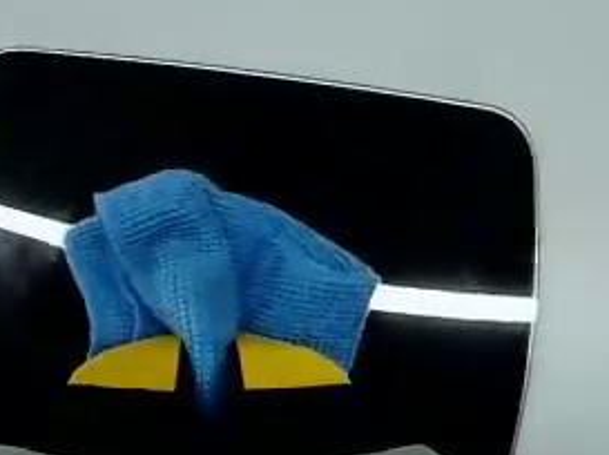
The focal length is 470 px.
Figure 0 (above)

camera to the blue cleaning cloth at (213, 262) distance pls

~0.112 m

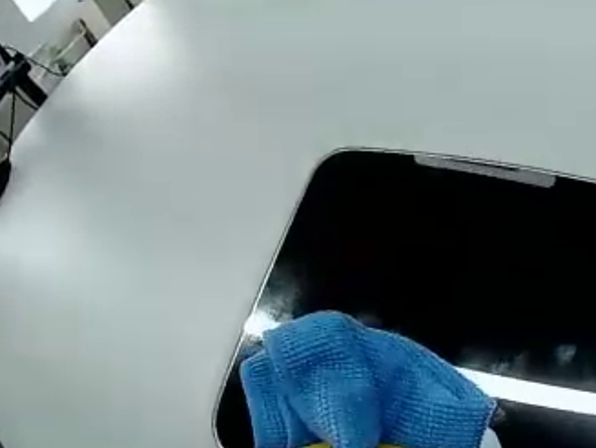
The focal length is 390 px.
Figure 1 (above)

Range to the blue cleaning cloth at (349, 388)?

~0.101 m

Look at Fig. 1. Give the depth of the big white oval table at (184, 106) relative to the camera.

~0.312 m

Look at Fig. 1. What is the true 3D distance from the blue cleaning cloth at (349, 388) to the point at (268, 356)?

~0.031 m

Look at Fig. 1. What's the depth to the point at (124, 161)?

~0.302 m

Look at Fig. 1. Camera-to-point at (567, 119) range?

~0.173 m

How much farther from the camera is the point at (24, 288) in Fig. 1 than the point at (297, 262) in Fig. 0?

0.149 m

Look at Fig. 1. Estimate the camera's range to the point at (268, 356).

~0.121 m

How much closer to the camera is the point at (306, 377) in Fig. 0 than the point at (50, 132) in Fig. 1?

0.358 m

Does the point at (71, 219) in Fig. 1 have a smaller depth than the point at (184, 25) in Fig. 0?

no

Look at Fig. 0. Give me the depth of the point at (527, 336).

~0.150 m

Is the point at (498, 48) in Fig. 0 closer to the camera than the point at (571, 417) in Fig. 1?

no

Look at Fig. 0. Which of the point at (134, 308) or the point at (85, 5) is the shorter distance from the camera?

the point at (134, 308)

